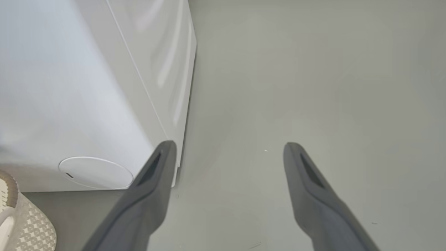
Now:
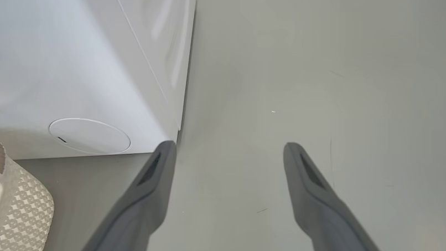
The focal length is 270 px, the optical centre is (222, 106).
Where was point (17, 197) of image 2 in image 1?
[26, 230]
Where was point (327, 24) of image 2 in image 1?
[316, 69]
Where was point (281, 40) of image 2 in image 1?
[274, 84]
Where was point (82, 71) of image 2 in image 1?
[97, 117]
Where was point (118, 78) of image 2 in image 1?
[128, 124]
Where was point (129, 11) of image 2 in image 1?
[140, 66]
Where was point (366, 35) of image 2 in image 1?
[350, 80]
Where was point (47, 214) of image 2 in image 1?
[50, 246]
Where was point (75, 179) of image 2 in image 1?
[78, 213]
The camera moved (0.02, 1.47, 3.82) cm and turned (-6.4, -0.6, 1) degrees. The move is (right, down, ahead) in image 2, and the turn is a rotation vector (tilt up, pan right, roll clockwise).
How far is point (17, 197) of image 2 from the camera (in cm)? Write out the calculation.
Match in image 1: (26, 230)
Lens distortion: too large to triangulate
Estimated depth ≈ 31.3 cm
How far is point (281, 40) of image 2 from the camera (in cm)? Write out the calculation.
Match in image 1: (274, 84)
Lens distortion: small
Corrected for the turn = (274, 84) rotated by (6.4, 0.6, -1) degrees = (277, 52)
Disparity in y = 52 - 40 = 12 px
Pixels from centre = 52 - 106 = -54 px
Depth = (focal length * move down - pixels from centre * move ahead) / disparity = (270 * 1.47 - (-54) * 3.82) / 12 = (396.9 - (-206.28)) / 12 = 603.18 / 12 = 50.3 cm
